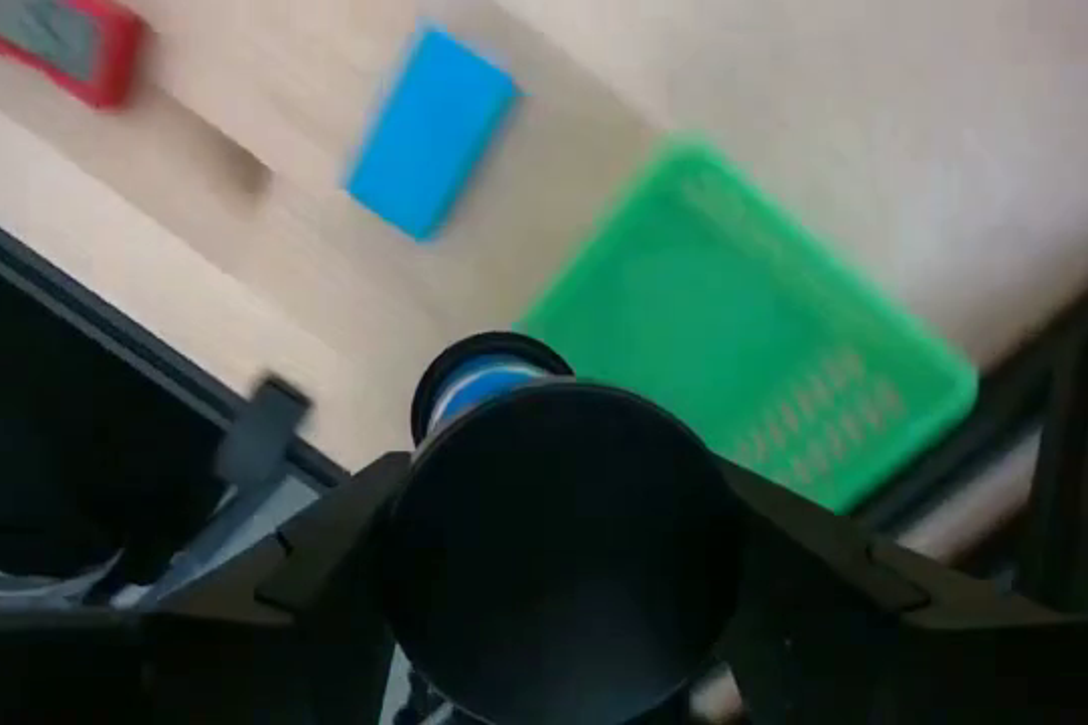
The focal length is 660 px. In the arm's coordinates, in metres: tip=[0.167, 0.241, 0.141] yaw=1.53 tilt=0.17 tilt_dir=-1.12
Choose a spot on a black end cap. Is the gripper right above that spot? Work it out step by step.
Black end cap: pixel (553, 528)
Going straight down, the gripper lands at: (544, 475)
Gap right in the image: about 0.003 m
Gap up in the image: about 0.008 m (as if seen from straight overhead; perspective puts the point's pixel below the landing spot)
Image right, in the arm's axes = (cos(yaw), sin(yaw)) = (cos(1.53), sin(1.53)) = (0.041, 0.999)
Image up, in the arm's axes = (-sin(yaw), cos(yaw)) = (-0.999, 0.041)
Move = gap right * image right + gap up * image up = 0.003 * (0.041, 0.999) + 0.008 * (-0.999, 0.041) = (-0.008, 0.003) m
Target = tip + move = (0.167, 0.241) + (-0.008, 0.003) = (0.159, 0.244) m
Distance to move = sqrt((-0.008)^2 + 0.003^2) = 0.009 m
Lined up (within 0.02 m)? 0.009 < 0.02, so yes
